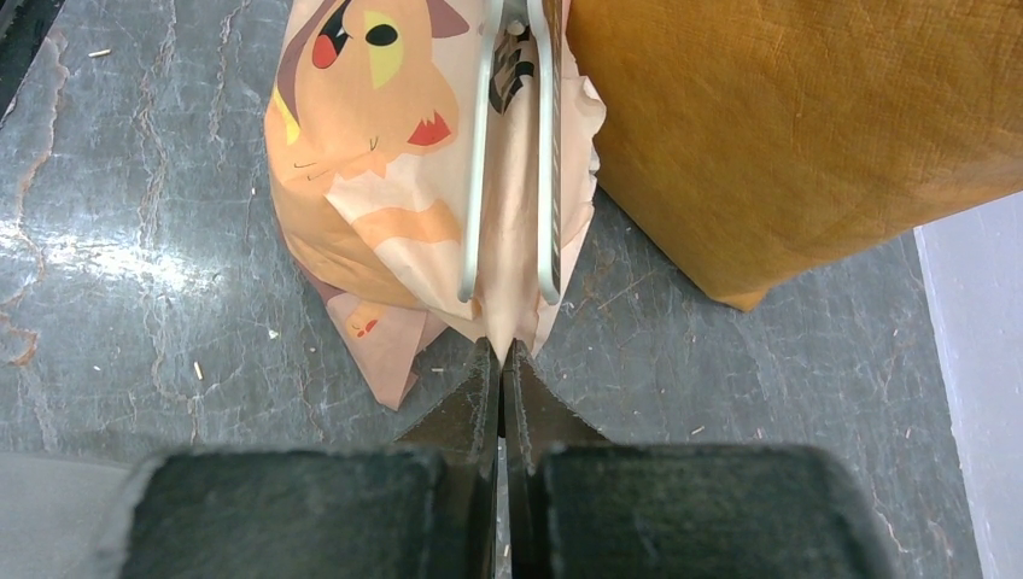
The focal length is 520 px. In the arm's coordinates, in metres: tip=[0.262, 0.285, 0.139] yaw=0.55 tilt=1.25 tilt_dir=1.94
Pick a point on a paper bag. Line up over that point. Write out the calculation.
Paper bag: at (374, 87)
Going straight down, the gripper lands at: (391, 396)
Error right in the picture ~ -0.040 m
Error up in the picture ~ 0.092 m
Picture right, in the arm's axes = (cos(yaw), sin(yaw)) = (cos(0.55), sin(0.55)) = (0.853, 0.523)
Picture up, in the arm's axes = (-sin(yaw), cos(yaw)) = (-0.523, 0.853)
Move = error right * picture right + error up * picture up = -0.040 * (0.853, 0.523) + 0.092 * (-0.523, 0.853) = (-0.082, 0.058) m
Goal = tip + move = (0.262, 0.285) + (-0.082, 0.058) = (0.180, 0.343) m
Distance to move = sqrt((-0.082)**2 + 0.058**2) = 0.100 m
Lined up before the move (within 0.02 m)? 0.100 >= 0.02, so no
